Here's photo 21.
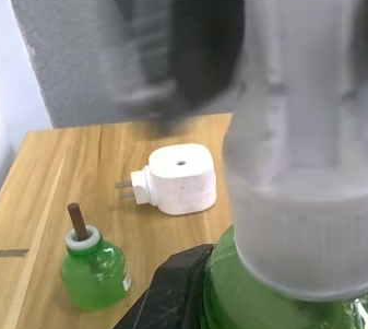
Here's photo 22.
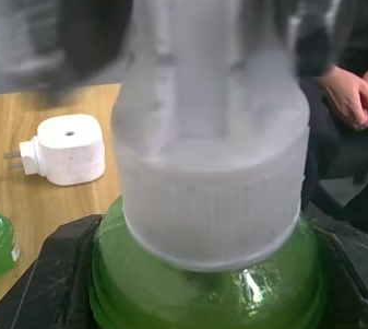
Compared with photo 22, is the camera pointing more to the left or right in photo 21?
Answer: Left.
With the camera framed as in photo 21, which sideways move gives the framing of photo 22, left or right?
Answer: Right.
